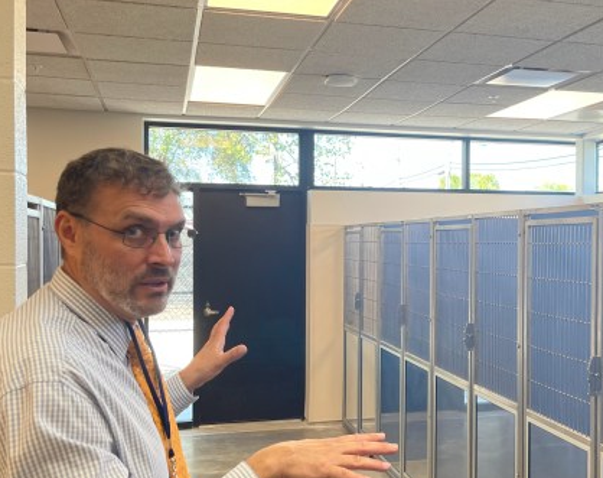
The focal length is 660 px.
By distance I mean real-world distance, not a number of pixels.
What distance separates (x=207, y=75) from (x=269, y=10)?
4.70ft

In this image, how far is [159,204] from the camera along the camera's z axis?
3.95 feet

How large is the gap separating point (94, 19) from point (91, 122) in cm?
240

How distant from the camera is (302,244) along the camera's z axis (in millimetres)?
6120

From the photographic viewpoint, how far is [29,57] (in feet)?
13.7

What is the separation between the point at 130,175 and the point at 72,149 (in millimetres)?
4739

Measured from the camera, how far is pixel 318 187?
623 centimetres

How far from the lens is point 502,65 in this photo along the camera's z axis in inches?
164

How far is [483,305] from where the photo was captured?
321 cm

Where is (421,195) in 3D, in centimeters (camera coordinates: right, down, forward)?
(114, -41, 621)

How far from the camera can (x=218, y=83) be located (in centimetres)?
486

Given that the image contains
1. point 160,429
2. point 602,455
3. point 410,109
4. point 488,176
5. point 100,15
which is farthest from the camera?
point 488,176

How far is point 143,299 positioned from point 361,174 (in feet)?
17.5

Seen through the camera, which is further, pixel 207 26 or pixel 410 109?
pixel 410 109

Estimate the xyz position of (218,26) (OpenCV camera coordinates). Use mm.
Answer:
(-432, -1111, 3547)

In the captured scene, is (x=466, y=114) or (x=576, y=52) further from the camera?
(x=466, y=114)

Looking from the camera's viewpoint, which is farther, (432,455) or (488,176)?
(488,176)

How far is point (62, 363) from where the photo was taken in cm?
98

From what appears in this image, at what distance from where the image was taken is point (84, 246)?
1178 mm

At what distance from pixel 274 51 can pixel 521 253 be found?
6.43ft

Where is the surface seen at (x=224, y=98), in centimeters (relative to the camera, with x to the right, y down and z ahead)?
(-61, -111, 533)

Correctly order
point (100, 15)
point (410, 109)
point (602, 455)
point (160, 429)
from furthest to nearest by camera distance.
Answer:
point (410, 109)
point (100, 15)
point (602, 455)
point (160, 429)

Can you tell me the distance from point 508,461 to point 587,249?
118 cm
